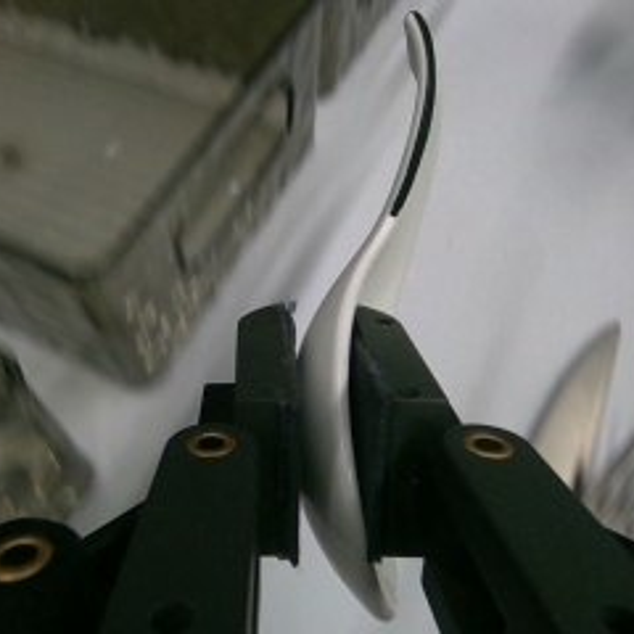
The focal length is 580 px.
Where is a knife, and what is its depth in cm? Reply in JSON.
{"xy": [566, 431], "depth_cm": 19.9}
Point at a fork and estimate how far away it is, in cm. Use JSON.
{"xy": [627, 492], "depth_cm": 18.9}
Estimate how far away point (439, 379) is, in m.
0.21
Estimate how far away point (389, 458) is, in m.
0.08
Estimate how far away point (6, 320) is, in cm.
21.7
